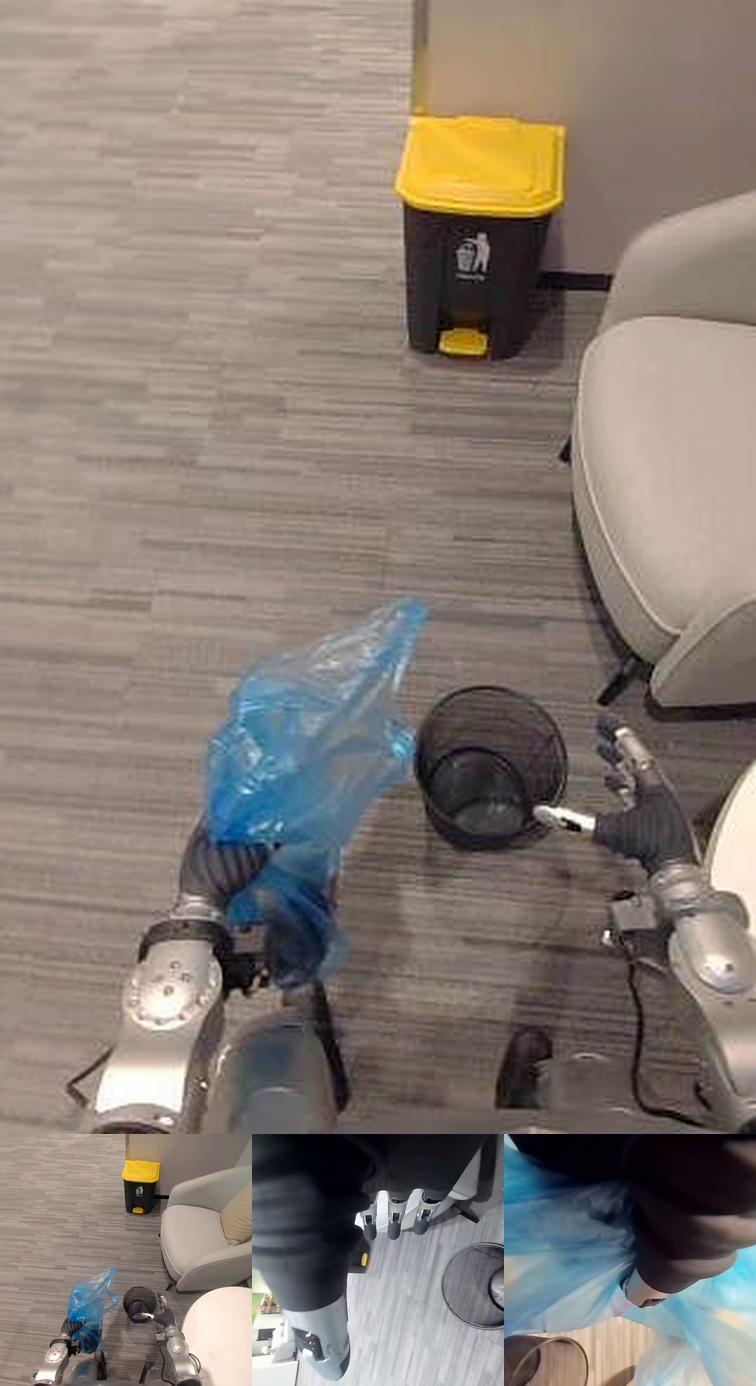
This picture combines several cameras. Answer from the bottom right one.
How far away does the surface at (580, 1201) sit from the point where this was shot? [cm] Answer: 10.1 centimeters
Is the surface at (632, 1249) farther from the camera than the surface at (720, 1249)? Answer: Yes
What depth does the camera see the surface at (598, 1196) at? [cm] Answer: 9.5 centimeters
